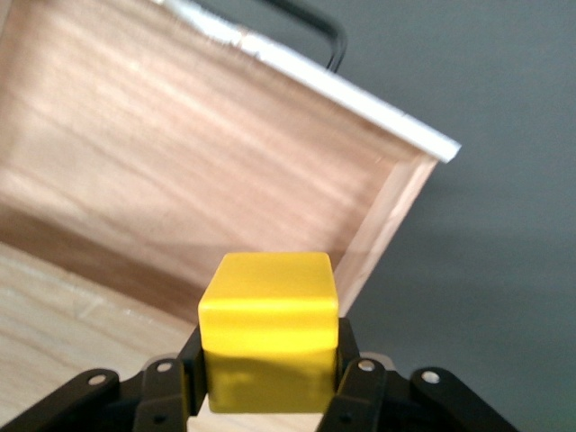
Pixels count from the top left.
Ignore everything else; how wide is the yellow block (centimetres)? Roughly 4.9 centimetres.
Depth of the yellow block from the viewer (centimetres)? Roughly 12.3 centimetres.
